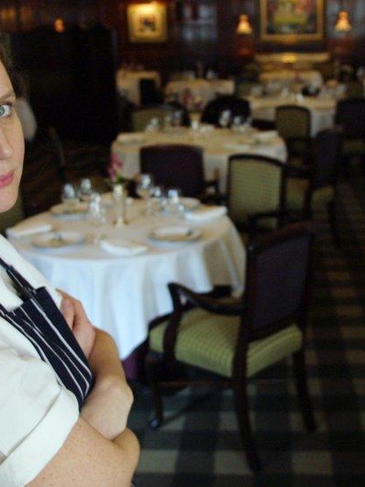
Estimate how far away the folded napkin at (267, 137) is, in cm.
650.4
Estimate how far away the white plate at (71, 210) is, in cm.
404.7
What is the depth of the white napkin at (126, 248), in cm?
334.2
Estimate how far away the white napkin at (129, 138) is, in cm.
661.7
